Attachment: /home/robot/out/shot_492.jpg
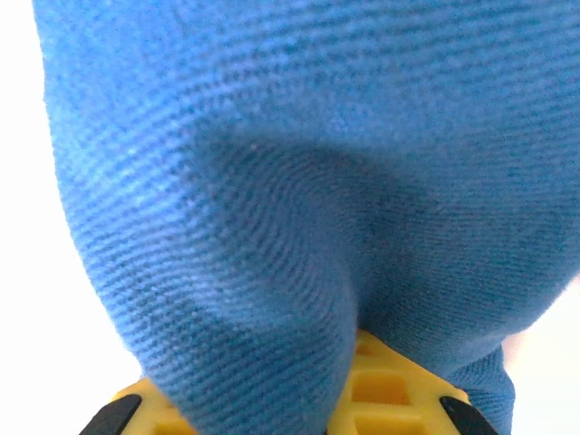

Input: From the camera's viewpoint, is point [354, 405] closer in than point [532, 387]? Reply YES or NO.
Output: YES.
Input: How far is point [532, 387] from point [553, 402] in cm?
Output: 0.7 cm.
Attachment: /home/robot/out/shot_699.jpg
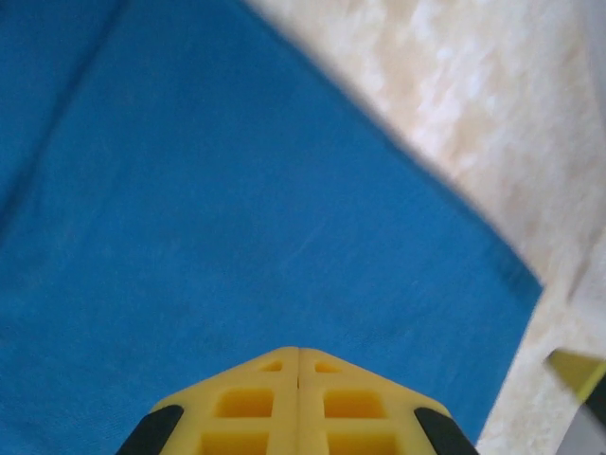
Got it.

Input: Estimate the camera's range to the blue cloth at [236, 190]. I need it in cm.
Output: 21.6 cm.
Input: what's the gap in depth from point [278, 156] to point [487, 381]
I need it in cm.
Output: 20.5 cm.
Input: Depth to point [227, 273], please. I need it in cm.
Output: 22.2 cm.
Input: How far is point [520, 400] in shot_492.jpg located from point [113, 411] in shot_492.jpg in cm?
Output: 12.3 cm.
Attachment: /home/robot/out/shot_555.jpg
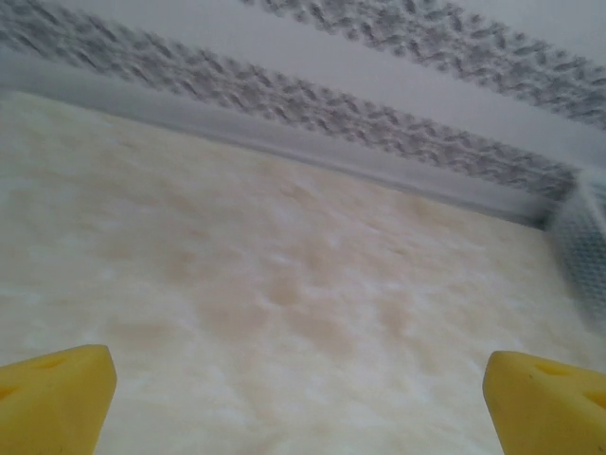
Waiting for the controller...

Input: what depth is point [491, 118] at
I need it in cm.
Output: 49.4 cm.
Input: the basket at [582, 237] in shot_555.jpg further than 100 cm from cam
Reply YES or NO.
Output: NO.
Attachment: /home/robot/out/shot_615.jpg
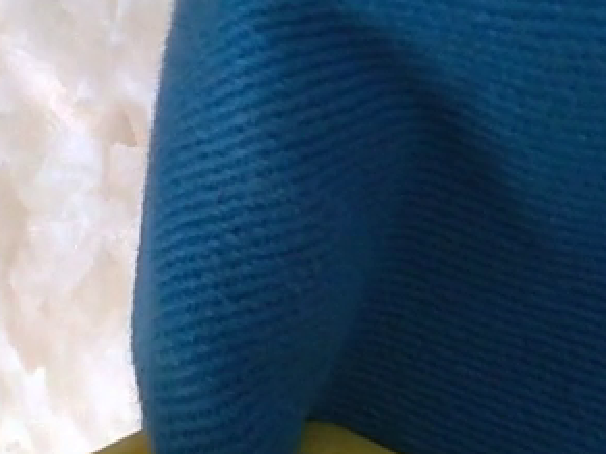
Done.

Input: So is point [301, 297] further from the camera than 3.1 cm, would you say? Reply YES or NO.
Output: YES.
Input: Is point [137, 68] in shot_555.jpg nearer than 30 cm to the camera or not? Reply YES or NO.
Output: NO.
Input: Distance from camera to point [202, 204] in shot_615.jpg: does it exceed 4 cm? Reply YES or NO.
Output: YES.
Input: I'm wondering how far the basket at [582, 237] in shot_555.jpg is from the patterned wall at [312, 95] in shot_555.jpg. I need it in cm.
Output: 47.5 cm.
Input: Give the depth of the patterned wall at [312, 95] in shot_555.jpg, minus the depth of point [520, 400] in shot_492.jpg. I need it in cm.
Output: 35.1 cm.
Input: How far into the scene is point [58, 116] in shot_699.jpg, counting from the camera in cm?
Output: 16.5 cm.
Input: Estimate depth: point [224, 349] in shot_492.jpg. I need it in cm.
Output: 5.7 cm.
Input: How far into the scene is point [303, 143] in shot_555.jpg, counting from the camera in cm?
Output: 52.0 cm.
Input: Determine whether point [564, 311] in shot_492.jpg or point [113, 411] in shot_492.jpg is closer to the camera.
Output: Point [113, 411] in shot_492.jpg.
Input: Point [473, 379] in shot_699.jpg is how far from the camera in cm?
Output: 41.0 cm.
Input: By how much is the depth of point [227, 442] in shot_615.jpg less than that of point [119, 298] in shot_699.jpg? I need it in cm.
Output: 12.4 cm.
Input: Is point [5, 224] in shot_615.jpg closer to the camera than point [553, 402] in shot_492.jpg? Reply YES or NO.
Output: NO.
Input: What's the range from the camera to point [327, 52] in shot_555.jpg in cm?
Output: 42.3 cm.
